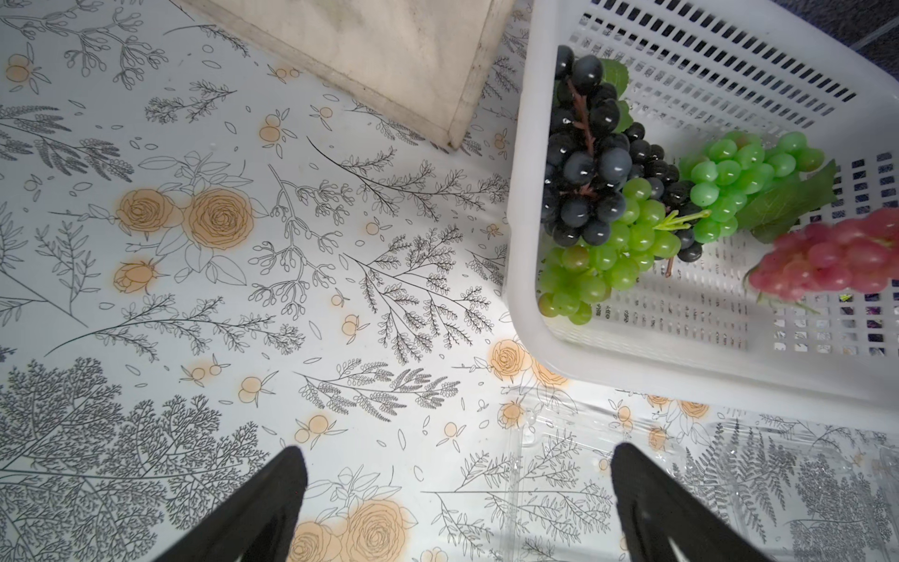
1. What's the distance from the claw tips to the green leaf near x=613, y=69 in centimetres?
26.1 centimeters
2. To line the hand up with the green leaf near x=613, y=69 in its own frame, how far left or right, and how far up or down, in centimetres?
Right by 11.5 centimeters, then up by 11.2 centimeters
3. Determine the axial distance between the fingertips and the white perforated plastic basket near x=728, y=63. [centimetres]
23.6 centimeters
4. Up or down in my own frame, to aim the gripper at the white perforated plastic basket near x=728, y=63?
Up
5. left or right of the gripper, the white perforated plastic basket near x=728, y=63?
Right
